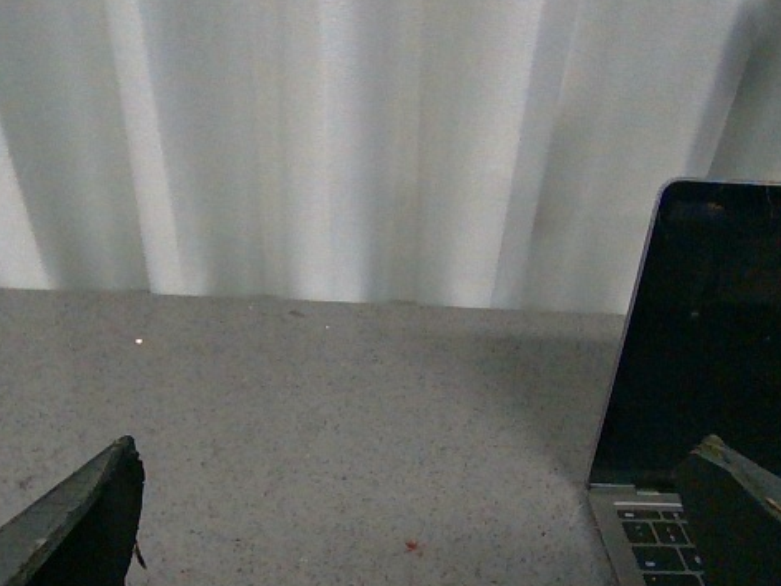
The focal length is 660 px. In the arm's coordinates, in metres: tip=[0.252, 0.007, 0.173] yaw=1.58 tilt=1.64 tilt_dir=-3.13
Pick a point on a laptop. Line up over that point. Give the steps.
Laptop: pixel (750, 346)
Where the gripper would land: below the picture
Offset right in the picture ≈ 0.224 m
Offset up in the picture ≈ 0.250 m
Picture right, in the arm's axes = (cos(yaw), sin(yaw)) = (cos(1.58), sin(1.58)) = (-0.009, 1.000)
Picture up, in the arm's axes = (-sin(yaw), cos(yaw)) = (-1.000, -0.009)
Move = offset right × picture right + offset up × picture up = 0.224 × (-0.009, 1.000) + 0.250 × (-1.000, -0.009) = (-0.252, 0.222) m
Goal = tip + move = (0.252, 0.007) + (-0.252, 0.222) = (0.000, 0.229) m
Length of the move = √((-0.252)² + 0.222²) = 0.336 m
Lined up to begin with (within 0.02 m)? 0.336 ≥ 0.02, so no
